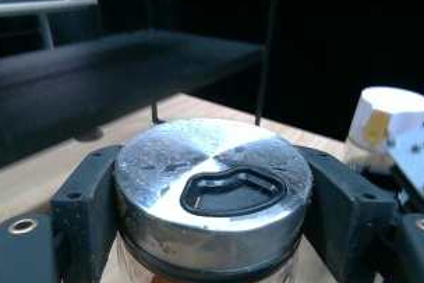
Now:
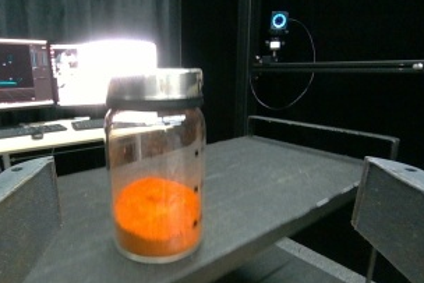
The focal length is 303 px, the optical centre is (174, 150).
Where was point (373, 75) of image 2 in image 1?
out of view
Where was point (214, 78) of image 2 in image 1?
out of view
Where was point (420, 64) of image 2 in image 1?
out of view
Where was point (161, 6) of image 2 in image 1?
out of view
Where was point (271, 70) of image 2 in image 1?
out of view
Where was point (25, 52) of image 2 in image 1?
out of view
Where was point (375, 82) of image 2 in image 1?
out of view
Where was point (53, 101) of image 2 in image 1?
out of view
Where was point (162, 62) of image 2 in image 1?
out of view
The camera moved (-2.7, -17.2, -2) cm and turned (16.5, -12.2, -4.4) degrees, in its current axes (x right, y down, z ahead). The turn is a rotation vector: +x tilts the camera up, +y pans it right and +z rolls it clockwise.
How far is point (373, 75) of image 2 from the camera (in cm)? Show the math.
In image 1: out of view, so can't triangulate
Depth ≈ 104.8 cm
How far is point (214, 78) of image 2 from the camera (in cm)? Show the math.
In image 1: out of view, so can't triangulate
Depth ≈ 155.0 cm
